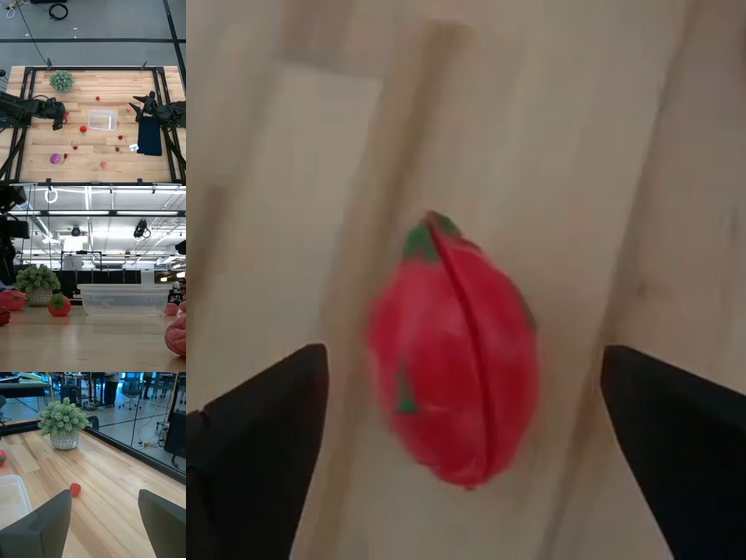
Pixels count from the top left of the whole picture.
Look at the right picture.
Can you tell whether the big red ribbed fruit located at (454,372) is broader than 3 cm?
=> Yes.
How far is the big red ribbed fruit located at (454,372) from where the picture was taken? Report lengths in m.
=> 0.128
